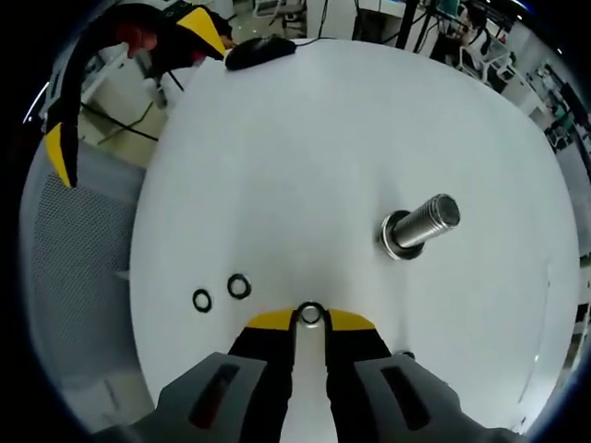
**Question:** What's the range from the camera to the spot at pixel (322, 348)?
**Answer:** From where the picture was taken, the spot at pixel (322, 348) is about 12.1 cm away.

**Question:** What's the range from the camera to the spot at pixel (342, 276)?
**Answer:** From where the picture was taken, the spot at pixel (342, 276) is about 13.5 cm away.

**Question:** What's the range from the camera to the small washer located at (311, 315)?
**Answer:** From where the picture was taken, the small washer located at (311, 315) is about 12.7 cm away.

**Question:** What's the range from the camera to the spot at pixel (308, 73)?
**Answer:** From where the picture was taken, the spot at pixel (308, 73) is about 20.0 cm away.

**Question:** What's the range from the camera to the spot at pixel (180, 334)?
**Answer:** From where the picture was taken, the spot at pixel (180, 334) is about 12.5 cm away.

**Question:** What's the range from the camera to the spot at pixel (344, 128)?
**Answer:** From where the picture was taken, the spot at pixel (344, 128) is about 17.0 cm away.

